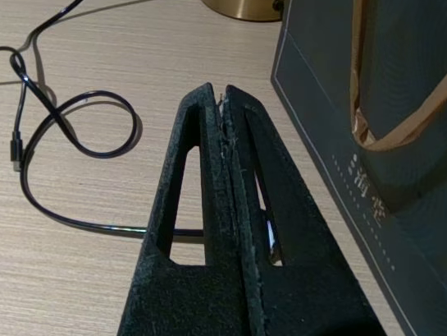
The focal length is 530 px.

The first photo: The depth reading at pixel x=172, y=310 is 78 millimeters.
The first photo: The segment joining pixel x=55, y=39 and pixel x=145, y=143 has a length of 166 millimeters.
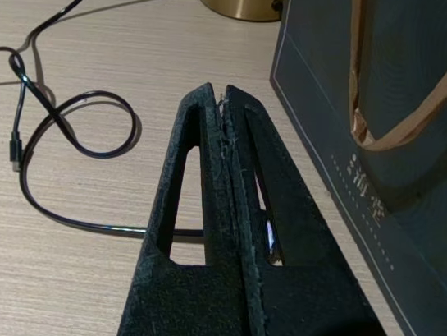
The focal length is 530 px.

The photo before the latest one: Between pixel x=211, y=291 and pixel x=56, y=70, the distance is 416 millimeters.
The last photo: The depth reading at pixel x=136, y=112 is 427 millimeters.
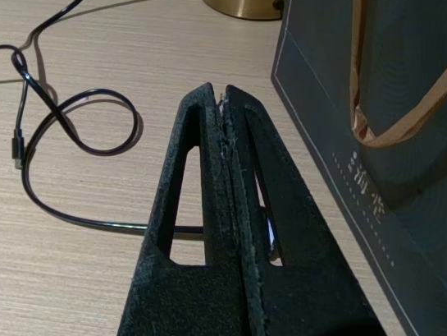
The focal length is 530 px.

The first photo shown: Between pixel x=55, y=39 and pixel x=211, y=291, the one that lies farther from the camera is pixel x=55, y=39.
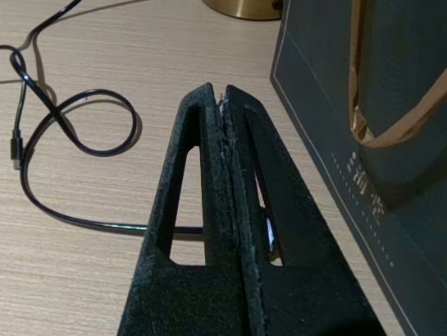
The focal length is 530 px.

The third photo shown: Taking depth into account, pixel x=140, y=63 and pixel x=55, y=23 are 109 millimeters apart.
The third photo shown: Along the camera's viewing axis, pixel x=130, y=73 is 462 millimeters out.
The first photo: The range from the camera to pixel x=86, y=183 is 372 millimeters.
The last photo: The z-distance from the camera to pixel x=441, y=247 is 277 millimeters.
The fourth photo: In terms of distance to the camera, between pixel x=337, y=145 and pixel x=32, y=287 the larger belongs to pixel x=337, y=145.
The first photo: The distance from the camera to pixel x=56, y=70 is 455 millimeters.
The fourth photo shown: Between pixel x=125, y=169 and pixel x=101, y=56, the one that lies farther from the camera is pixel x=101, y=56.
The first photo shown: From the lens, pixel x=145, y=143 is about 404 millimeters away.
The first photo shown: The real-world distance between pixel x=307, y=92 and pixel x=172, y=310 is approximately 331 millimeters.
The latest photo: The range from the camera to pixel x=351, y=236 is 370 millimeters.
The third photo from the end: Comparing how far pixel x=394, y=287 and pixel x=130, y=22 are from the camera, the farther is pixel x=130, y=22.
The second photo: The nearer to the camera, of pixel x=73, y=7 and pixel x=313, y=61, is pixel x=313, y=61.
